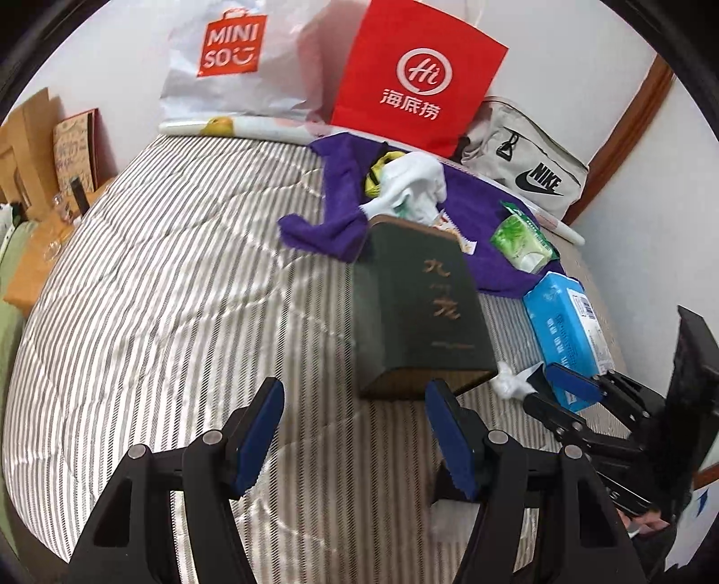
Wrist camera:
Is the sock @ [509, 383] further back in the scene than the spot at pixel [417, 476]?
yes
Is the dark green box @ [418, 305] further back in the scene than the blue tissue pack @ [568, 323]?
no
Is the spot at pixel [432, 312] further back in the scene than the spot at pixel [312, 115]?
no
Is the spot at pixel [378, 104] further back in the scene than the spot at pixel [518, 331]?
yes
Is the spot at pixel [204, 260] further back in the scene than the spot at pixel [241, 353]?
yes
What is the true 3D distance from the sock @ [509, 383] to the blue tissue pack @ [568, 323]? (Unit: centimetres) Use a full sentence.
The segment joining the sock @ [509, 383] and the blue tissue pack @ [568, 323] has a length of 10.8 centimeters.
